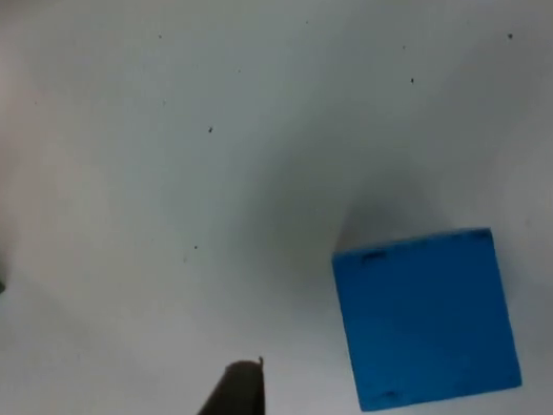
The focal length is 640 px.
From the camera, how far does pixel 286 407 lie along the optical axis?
0.808 ft

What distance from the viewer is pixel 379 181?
24.9cm

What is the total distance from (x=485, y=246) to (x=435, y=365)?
39 millimetres

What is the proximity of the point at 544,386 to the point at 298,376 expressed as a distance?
0.305 feet

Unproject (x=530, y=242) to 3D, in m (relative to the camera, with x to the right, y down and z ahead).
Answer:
(0.097, 0.013, 0.243)

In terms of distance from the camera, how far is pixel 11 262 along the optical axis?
10.18 inches

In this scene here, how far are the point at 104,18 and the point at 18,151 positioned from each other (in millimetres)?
63

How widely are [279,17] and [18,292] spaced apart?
0.492ft

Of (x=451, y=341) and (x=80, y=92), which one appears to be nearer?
(x=451, y=341)

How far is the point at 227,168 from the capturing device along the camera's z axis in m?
0.25

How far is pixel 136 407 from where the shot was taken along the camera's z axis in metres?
0.25

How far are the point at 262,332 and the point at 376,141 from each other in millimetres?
87

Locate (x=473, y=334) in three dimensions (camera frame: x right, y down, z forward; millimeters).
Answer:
(60, 39, 193)

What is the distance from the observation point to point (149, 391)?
251mm

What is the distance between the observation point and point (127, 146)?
258mm

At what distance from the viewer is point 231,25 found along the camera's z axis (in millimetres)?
258

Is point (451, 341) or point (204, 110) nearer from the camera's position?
point (451, 341)

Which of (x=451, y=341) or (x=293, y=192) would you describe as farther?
(x=293, y=192)

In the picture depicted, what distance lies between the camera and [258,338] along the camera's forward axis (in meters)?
0.25

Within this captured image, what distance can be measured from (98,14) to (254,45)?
6.4 cm

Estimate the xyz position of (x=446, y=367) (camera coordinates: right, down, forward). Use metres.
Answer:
(0.052, 0.049, 0.193)
